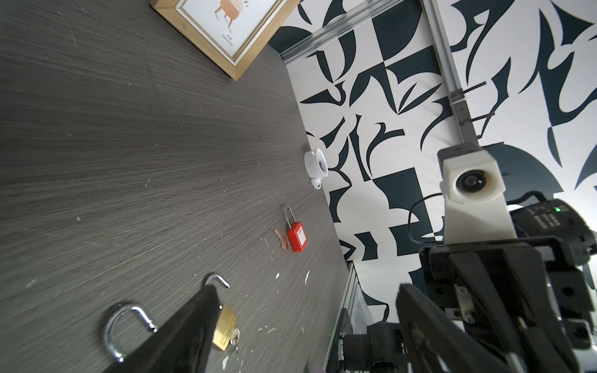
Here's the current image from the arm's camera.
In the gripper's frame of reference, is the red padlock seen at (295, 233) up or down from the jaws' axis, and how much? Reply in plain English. The up/down move of the end effector in its own frame that lines it up with the red padlock seen at (295, 233) is 7.5 inches down.
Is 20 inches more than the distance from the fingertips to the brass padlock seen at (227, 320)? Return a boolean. True
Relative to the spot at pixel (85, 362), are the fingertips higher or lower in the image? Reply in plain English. The fingertips are higher in the image.
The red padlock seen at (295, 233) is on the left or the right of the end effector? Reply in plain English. The lateral correction needed for the red padlock seen at (295, 233) is to the left.
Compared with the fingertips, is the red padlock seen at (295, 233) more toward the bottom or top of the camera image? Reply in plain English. The red padlock seen at (295, 233) is nearer the top of the camera image than the fingertips.
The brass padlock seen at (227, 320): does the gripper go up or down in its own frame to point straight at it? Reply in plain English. In the gripper frame, the vertical direction toward the brass padlock seen at (227, 320) is down.
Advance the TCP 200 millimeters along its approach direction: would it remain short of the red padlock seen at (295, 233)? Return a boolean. True
